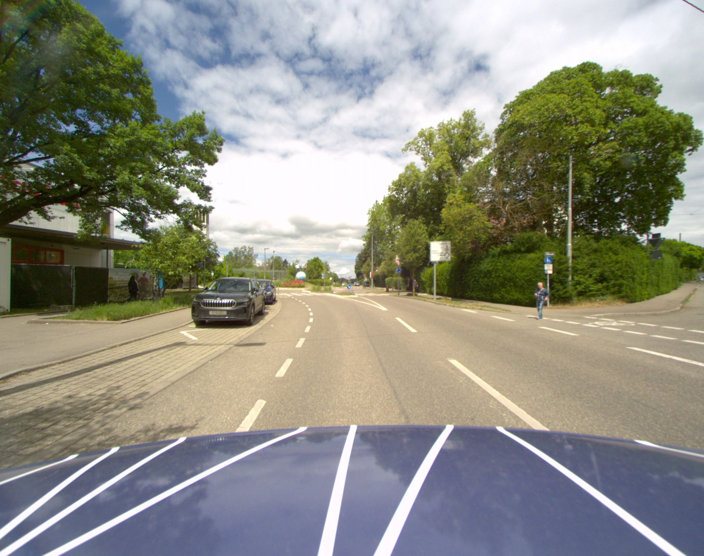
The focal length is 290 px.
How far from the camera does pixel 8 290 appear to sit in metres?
10.8

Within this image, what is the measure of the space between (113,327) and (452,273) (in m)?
24.5

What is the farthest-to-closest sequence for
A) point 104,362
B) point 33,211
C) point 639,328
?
point 33,211 > point 639,328 > point 104,362

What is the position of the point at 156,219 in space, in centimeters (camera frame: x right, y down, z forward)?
(-1103, -329, 1625)

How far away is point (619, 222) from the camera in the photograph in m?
18.5

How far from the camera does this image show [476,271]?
22309 millimetres

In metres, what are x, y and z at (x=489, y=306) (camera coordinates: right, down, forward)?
(8.65, 1.81, 17.91)

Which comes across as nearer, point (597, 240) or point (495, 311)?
point (495, 311)

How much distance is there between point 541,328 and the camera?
10161mm

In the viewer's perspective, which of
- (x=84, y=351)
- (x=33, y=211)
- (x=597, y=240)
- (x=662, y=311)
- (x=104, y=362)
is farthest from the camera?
(x=597, y=240)

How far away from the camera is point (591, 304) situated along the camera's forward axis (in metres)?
15.3

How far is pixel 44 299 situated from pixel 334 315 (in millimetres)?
12620

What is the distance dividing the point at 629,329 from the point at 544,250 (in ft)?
25.3

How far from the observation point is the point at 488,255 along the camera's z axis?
22168 mm

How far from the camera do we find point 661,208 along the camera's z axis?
1715cm

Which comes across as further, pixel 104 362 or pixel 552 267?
pixel 552 267

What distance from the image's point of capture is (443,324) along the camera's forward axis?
10.3 metres

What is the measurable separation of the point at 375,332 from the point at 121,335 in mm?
7361

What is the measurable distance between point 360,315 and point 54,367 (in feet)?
31.7

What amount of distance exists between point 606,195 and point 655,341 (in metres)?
14.7

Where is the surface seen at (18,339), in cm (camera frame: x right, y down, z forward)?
(-868, 160, 746)

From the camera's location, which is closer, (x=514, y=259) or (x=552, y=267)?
(x=552, y=267)

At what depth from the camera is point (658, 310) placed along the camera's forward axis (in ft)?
43.8
